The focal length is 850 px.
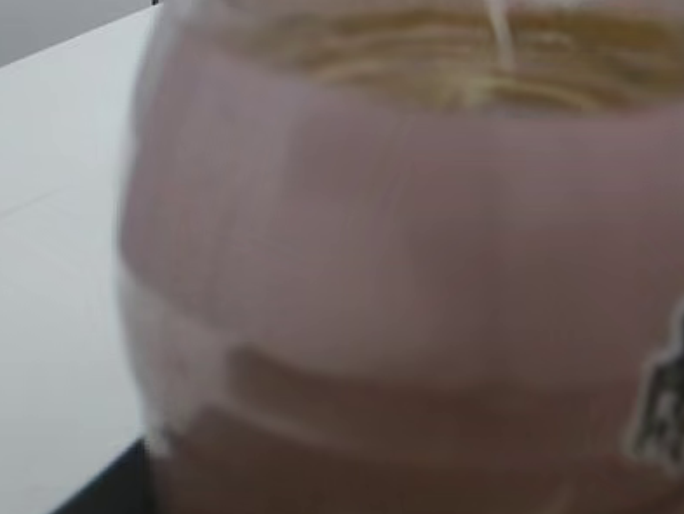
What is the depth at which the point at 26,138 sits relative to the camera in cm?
38.3

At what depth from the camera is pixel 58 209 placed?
1.085 ft

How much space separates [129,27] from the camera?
1.670 feet

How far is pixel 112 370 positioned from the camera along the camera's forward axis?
0.255 meters

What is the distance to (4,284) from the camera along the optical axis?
29.0 centimetres

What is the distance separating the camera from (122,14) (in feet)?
1.976

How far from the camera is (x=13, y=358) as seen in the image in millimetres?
260

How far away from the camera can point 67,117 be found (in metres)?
0.401
